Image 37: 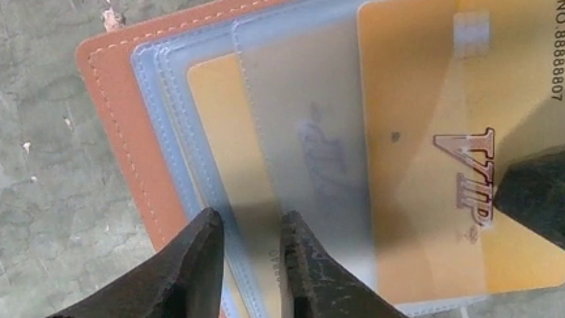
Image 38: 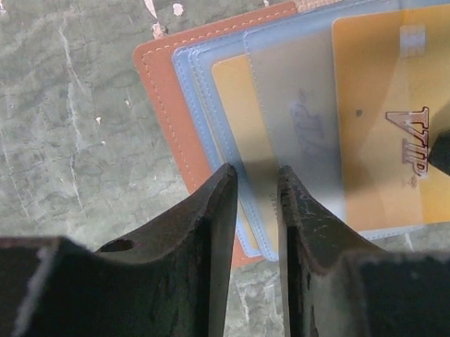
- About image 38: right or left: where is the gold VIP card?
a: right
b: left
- a: right
